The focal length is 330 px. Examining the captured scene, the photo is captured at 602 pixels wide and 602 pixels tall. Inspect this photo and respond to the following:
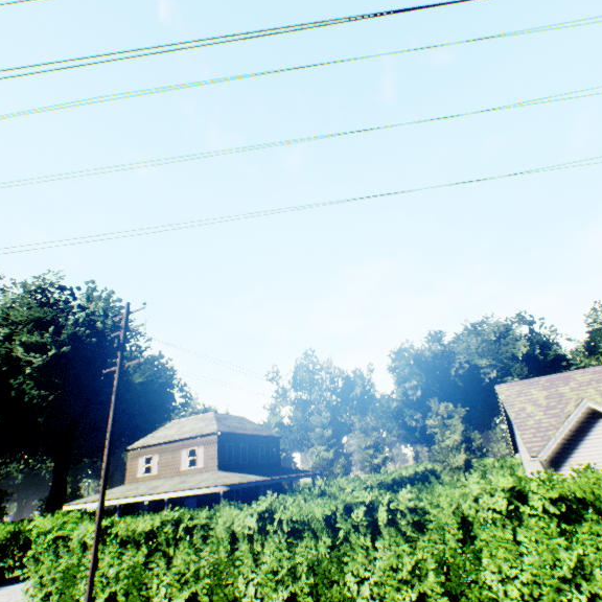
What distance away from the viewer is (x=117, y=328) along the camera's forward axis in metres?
53.0

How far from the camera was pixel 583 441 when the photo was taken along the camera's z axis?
15.2m

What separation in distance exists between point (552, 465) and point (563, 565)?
1051 cm

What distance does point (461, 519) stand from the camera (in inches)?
332

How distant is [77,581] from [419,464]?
3711cm

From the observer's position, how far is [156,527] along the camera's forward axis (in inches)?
488

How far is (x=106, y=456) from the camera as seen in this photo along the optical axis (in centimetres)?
1291

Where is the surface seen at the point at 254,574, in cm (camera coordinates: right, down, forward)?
(-144, 857, 1011)

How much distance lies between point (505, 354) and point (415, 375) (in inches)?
869

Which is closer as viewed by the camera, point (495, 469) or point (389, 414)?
point (495, 469)

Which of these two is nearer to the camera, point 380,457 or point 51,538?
point 51,538

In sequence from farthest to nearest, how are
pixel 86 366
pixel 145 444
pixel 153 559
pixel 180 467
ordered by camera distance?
pixel 86 366 → pixel 145 444 → pixel 180 467 → pixel 153 559

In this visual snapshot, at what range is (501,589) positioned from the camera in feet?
24.4

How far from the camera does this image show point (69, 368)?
145ft

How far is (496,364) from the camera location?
5701 centimetres

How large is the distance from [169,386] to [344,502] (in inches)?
1937

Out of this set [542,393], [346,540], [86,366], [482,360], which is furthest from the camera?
[482,360]

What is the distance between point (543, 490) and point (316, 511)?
6.13 meters

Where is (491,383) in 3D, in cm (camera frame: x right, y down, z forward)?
(3412, 1493, 5780)

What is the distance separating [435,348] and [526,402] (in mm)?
44055

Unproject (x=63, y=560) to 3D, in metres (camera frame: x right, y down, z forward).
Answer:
(-9.84, 10.84, 13.78)

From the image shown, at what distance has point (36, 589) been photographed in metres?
13.9

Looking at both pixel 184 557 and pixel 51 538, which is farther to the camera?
pixel 51 538
